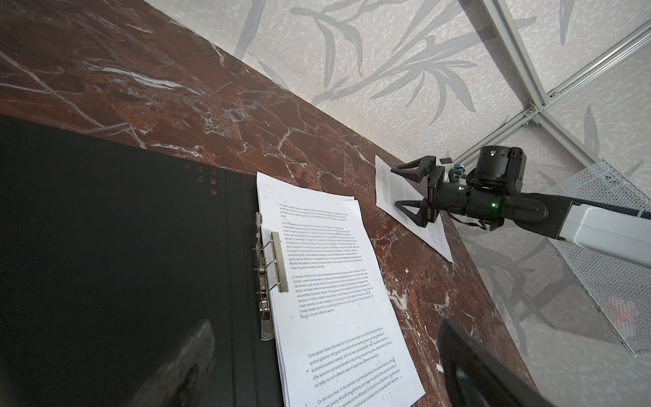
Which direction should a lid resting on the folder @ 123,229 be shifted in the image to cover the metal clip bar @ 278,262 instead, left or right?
right
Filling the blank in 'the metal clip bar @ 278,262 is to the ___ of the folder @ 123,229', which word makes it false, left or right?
left
